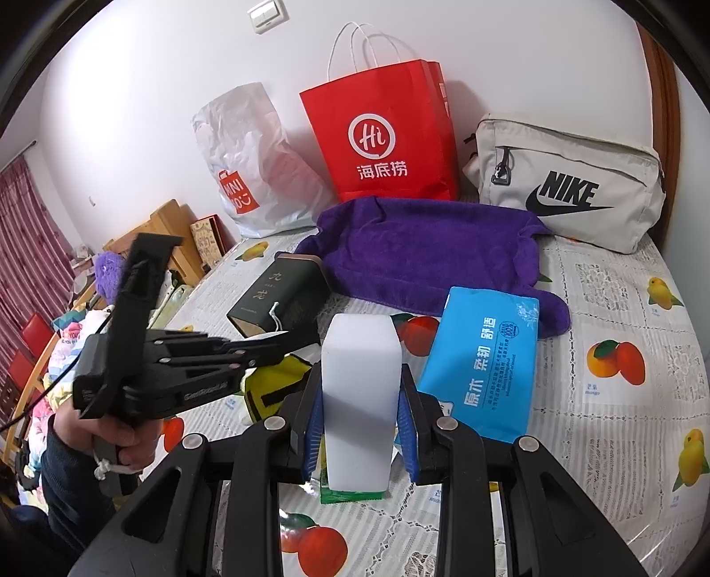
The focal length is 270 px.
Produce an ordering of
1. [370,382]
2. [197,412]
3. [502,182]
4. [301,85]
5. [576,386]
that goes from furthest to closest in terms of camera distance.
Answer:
[301,85]
[502,182]
[197,412]
[576,386]
[370,382]

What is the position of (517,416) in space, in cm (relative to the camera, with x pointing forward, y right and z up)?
(14.7, 10.3, -7.5)

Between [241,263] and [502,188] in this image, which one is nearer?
[502,188]

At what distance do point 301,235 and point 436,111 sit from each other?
351 millimetres

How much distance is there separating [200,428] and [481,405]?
0.31 m

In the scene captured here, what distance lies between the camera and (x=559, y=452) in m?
0.16

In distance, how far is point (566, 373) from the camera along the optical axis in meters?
0.20

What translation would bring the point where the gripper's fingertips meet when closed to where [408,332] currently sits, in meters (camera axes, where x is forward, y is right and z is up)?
(0.168, 0.051, 0.003)

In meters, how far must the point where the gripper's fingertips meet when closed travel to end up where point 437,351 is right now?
0.10

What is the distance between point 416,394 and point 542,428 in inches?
6.91

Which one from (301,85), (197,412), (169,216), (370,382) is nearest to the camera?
(370,382)

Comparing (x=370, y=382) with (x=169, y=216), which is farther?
(x=169, y=216)

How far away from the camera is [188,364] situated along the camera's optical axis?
155mm

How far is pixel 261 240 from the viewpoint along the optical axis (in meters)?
0.58

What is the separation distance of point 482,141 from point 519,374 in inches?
14.96

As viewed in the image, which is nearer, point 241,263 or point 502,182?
point 502,182

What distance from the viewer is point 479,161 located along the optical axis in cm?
38.3

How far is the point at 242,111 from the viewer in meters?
0.36

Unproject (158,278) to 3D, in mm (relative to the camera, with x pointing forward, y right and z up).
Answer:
(119, -110, 13)

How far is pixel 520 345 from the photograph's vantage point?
0.18m

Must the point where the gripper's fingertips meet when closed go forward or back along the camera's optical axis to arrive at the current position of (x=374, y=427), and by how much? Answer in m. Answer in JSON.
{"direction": "back", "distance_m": 0.028}

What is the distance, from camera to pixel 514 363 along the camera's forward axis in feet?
0.57

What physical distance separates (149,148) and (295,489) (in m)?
1.19

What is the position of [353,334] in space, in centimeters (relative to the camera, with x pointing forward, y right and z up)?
(10.6, -0.3, -1.3)

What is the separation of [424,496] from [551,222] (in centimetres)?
39.4

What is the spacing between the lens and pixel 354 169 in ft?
1.51

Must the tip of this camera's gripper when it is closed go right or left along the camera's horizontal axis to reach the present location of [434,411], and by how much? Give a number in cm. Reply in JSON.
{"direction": "right", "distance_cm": 2.4}
